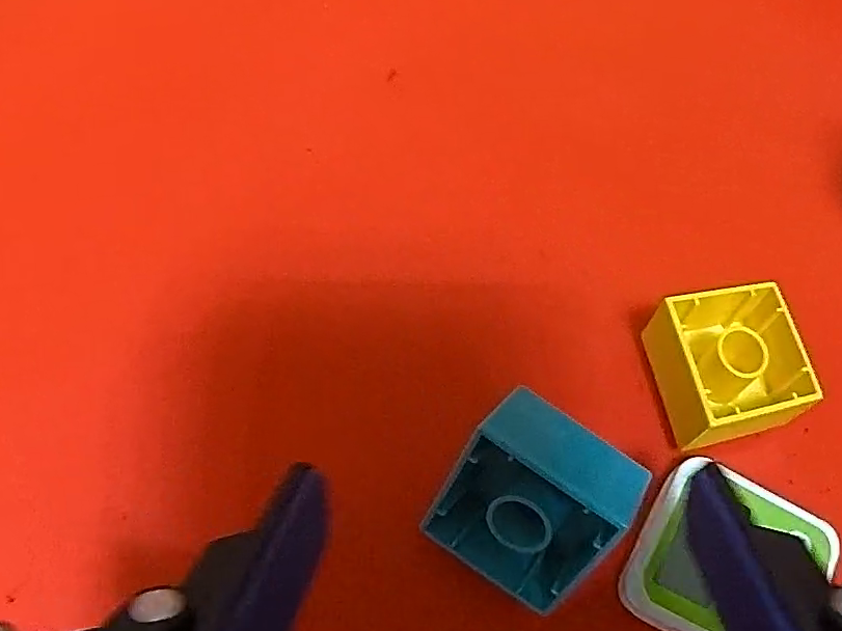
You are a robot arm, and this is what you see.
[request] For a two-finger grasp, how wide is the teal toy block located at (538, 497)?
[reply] 31 mm
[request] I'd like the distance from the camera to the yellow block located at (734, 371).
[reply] 135 mm
